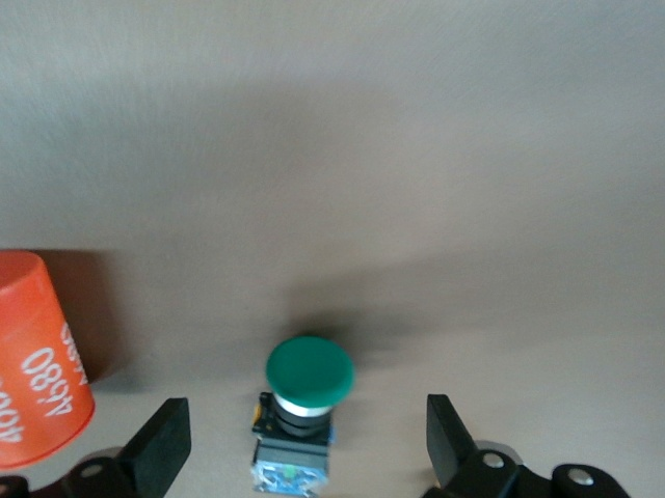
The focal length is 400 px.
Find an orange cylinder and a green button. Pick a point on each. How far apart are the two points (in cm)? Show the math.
Orange cylinder: at (47, 404), depth ~ 16.7 cm
Green button: at (308, 368), depth ~ 17.5 cm
Offset in the image plane ~ 10.9 cm
Depth offset = 17.5 - 16.7 = 0.8 cm
Distance = sqrt(offset in the image plane**2 + depth offset**2) = sqrt(10.9**2 + 0.8**2) = 10.9 cm
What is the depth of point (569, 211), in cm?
16.2
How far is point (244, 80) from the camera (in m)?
0.142
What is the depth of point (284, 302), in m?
0.183
